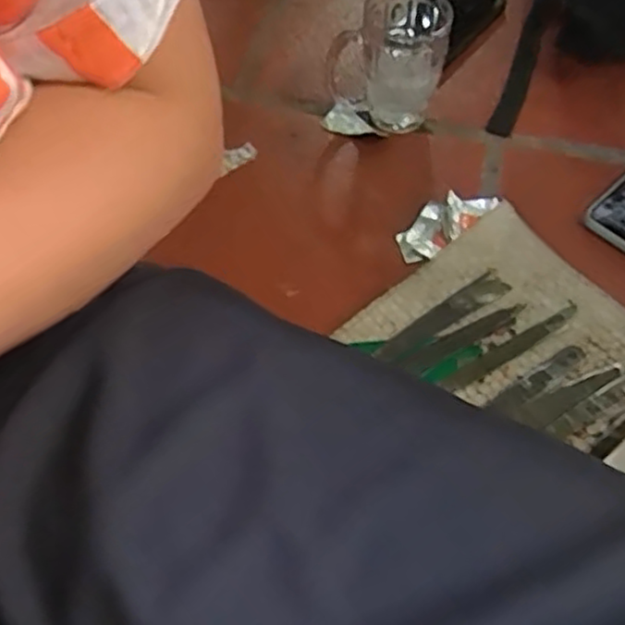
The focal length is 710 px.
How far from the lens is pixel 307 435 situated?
27.0 centimetres

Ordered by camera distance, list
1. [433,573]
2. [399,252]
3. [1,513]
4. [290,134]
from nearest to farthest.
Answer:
[433,573]
[1,513]
[399,252]
[290,134]

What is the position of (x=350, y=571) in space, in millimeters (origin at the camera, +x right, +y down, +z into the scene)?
(14, 92, 246)

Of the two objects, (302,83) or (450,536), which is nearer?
(450,536)

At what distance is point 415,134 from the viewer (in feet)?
2.24

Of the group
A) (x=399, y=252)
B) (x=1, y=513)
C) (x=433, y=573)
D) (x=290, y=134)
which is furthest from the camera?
(x=290, y=134)

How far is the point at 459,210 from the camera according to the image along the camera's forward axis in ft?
2.01

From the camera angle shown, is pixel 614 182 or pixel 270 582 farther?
pixel 614 182

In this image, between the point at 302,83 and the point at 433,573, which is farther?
the point at 302,83

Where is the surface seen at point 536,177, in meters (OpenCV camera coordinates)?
(0.210, -0.127, 0.652)

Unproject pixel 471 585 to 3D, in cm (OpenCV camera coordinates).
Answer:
(5.4, 9.3, 23.3)

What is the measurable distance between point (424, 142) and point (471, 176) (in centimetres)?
5.8

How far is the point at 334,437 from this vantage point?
270 millimetres

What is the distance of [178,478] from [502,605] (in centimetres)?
12.3

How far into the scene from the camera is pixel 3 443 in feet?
0.87

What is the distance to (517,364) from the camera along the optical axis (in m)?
0.54

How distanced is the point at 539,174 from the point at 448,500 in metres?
0.48

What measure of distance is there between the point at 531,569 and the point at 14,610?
186 millimetres

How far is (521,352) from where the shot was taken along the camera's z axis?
0.55m

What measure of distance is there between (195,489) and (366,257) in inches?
14.84

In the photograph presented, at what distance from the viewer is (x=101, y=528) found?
0.855ft

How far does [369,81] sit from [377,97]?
20mm

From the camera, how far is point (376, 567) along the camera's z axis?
0.24m
